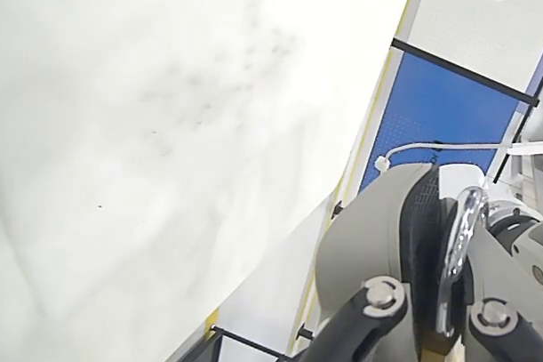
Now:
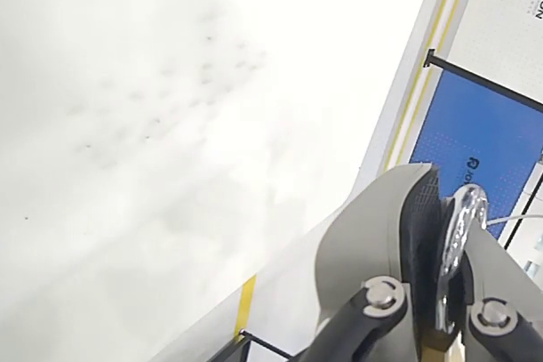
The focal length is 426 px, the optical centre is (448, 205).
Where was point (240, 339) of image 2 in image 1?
[211, 334]
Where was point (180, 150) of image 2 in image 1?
[223, 135]
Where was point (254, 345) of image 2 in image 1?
[227, 340]
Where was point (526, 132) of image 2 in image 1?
[487, 114]
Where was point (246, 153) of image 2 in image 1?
[270, 138]
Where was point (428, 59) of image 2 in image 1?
[393, 41]
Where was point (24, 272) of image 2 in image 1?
[91, 261]
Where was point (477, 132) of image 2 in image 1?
[440, 114]
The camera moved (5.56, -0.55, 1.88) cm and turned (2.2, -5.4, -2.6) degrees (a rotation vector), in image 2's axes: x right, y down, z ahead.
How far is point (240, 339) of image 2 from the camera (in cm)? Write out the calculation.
Same point in image 1: (211, 334)
Lens distortion: too large to triangulate
Estimated depth ≈ 218.8 cm
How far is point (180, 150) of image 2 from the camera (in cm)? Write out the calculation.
Same point in image 1: (223, 135)
Lens distortion: too large to triangulate
Estimated depth ≈ 27.5 cm
